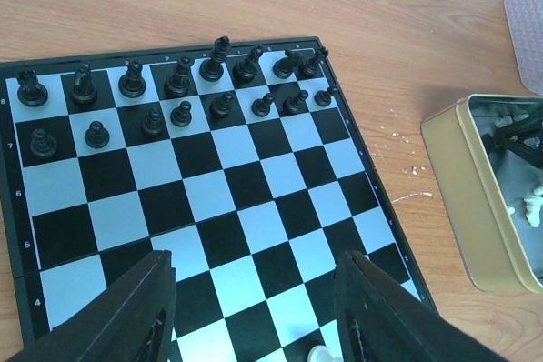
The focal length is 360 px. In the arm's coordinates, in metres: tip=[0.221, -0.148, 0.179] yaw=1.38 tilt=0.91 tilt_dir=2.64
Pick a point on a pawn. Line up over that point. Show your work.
Pawn: pixel (323, 97)
Going straight down, the gripper lands at: (168, 290)
Gap right in the picture ≈ 0.121 m
Gap up in the picture ≈ 0.161 m
Picture right, in the arm's axes = (cos(yaw), sin(yaw)) = (cos(1.38), sin(1.38)) = (0.190, 0.982)
Picture up, in the arm's axes = (-sin(yaw), cos(yaw)) = (-0.982, 0.190)
Move = gap right × picture right + gap up × picture up = 0.121 × (0.190, 0.982) + 0.161 × (-0.982, 0.190) = (-0.135, 0.149) m
Goal = tip + move = (0.221, -0.148) + (-0.135, 0.149) = (0.086, 0.001) m
Length of the move = √((-0.135)² + 0.149²) = 0.201 m
Lined up before moving (within 0.02 m)? 0.201 ≥ 0.02, so no
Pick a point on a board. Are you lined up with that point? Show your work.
Board: pixel (255, 200)
Going straight down, the gripper lands at: (168, 290)
Gap right in the picture ≈ 0.058 m
Gap up in the picture ≈ 0.063 m
Picture right, in the arm's axes = (cos(yaw), sin(yaw)) = (cos(1.38), sin(1.38)) = (0.190, 0.982)
Picture up, in the arm's axes = (-sin(yaw), cos(yaw)) = (-0.982, 0.190)
Move = gap right × picture right + gap up × picture up = 0.058 × (0.190, 0.982) + 0.063 × (-0.982, 0.190) = (-0.051, 0.069) m
Goal = tip + move = (0.221, -0.148) + (-0.051, 0.069) = (0.170, -0.079) m
Length of the move = √((-0.051)² + 0.069²) = 0.086 m
Lined up (within 0.02 m)? 0.086 ≥ 0.02, so no
